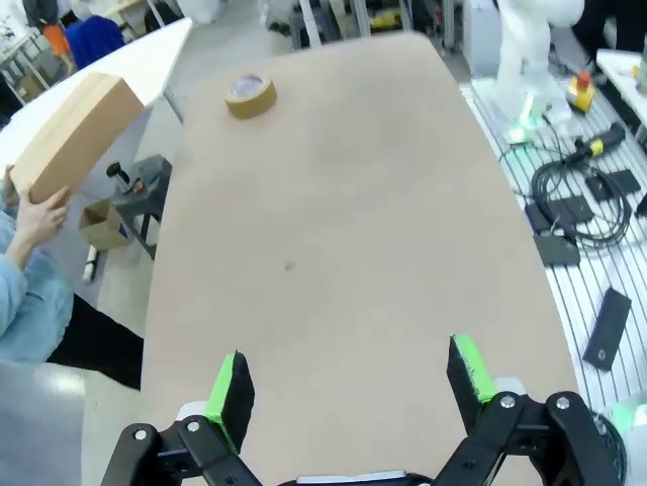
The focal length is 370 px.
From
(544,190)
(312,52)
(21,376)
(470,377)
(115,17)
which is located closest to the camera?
(470,377)

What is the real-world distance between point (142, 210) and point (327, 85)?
3.549 ft

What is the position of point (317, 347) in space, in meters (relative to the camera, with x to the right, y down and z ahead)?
(-0.005, 0.128, 0.458)

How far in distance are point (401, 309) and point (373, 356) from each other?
0.235ft

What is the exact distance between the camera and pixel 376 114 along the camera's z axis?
64.9 centimetres

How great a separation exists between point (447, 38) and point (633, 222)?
1.872 m

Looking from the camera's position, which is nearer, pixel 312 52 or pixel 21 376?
pixel 312 52

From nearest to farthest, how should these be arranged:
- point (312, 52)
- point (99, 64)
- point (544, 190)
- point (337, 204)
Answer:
point (337, 204) → point (544, 190) → point (312, 52) → point (99, 64)

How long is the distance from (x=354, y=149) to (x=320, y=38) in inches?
74.02

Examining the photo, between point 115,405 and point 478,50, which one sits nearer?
point 115,405

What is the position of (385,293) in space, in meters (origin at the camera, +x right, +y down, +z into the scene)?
(0.084, 0.060, 0.476)

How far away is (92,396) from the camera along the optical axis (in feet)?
4.676

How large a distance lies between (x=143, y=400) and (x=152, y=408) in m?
0.021

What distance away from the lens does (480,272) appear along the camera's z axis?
46.2 centimetres

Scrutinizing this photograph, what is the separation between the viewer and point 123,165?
2215 millimetres

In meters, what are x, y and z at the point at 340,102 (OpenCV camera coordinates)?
(0.037, -0.287, 0.687)

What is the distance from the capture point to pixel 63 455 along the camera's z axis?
4.209 feet

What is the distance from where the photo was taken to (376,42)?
0.785 metres

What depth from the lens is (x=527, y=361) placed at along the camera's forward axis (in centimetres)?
39.2

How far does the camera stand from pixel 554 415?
0.079 m

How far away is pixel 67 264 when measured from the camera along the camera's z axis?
6.243 ft

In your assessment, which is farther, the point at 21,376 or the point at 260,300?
the point at 21,376

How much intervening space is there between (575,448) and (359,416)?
37.2 cm
